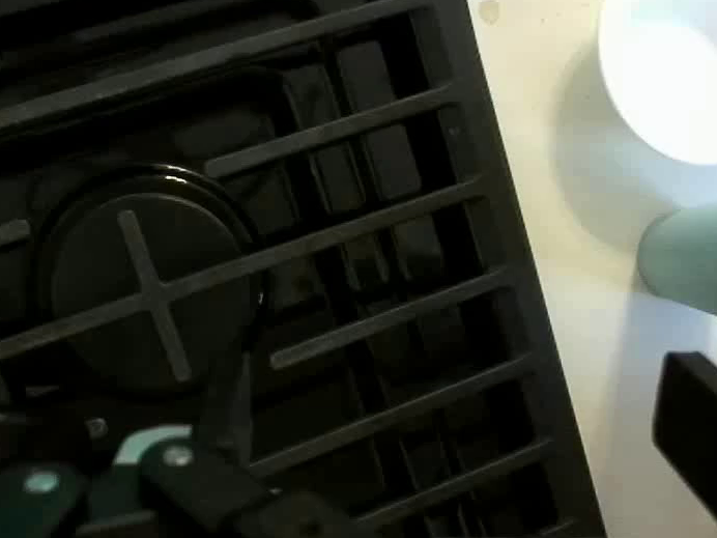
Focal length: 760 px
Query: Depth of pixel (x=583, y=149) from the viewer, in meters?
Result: From where the picture was taken, pixel (x=583, y=149) is about 0.467 meters away.
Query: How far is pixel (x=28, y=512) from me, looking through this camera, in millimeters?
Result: Along the camera's viewing axis, pixel (x=28, y=512) is 98 millimeters out.
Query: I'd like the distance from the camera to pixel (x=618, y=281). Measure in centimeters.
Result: The range from the camera to pixel (x=618, y=281) is 47.8 centimeters.
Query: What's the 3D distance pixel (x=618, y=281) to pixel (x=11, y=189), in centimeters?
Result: Pixel (x=618, y=281) and pixel (x=11, y=189) are 35.1 centimeters apart.
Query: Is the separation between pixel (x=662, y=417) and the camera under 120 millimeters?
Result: no
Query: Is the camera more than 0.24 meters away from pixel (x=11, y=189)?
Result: yes
